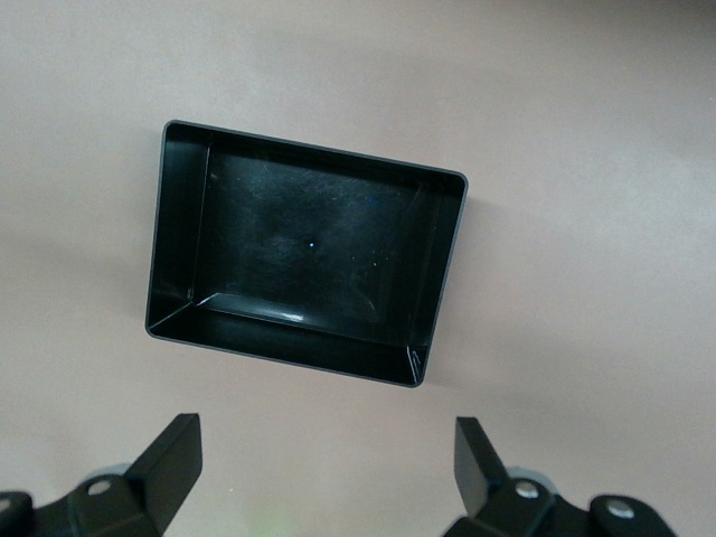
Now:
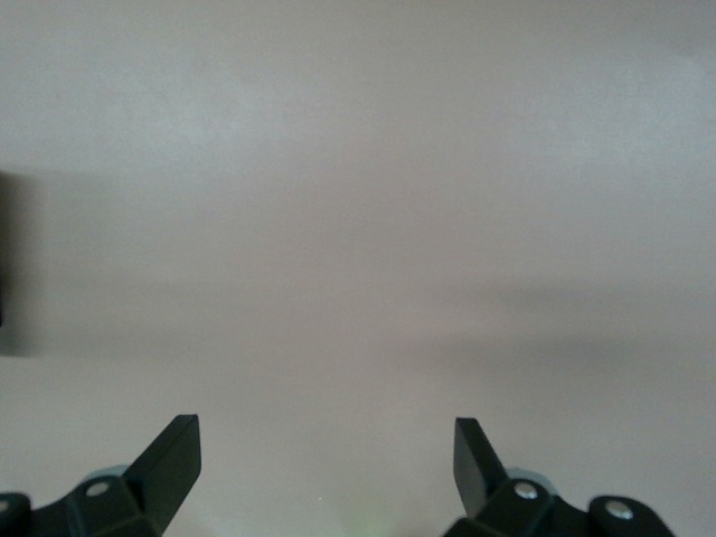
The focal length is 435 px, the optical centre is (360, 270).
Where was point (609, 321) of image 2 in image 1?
[549, 386]
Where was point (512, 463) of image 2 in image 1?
[426, 499]
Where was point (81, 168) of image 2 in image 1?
[80, 110]
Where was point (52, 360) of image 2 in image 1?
out of view
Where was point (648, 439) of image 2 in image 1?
hidden
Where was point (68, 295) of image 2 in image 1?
[36, 229]
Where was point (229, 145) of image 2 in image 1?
[230, 126]
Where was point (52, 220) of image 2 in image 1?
[38, 153]
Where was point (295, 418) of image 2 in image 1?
[228, 404]
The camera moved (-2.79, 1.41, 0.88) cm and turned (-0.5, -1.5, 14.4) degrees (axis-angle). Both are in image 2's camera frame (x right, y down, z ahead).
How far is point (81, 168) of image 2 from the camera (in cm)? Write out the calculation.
Same point in image 1: (80, 110)
Lens distortion: small
Corrected for the turn = (80, 110) rotated by (0.5, 1.5, -14.4) degrees = (64, 181)
Shift in x = 64 - 81 = -17 px
Pixels from centre = 64 - 360 = -296 px
Depth = (focal length * move right - pixels from centre * move ahead) / shift = (435 * (-2.79) - (-296) * 0.88) / (-17) = (-1213.65 - (-260.48)) / (-17) = -953.17 / (-17) = 56.1 cm
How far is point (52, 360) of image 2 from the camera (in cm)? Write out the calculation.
Same point in image 1: out of view, so can't triangulate
Estimated depth ≈ 60.4 cm
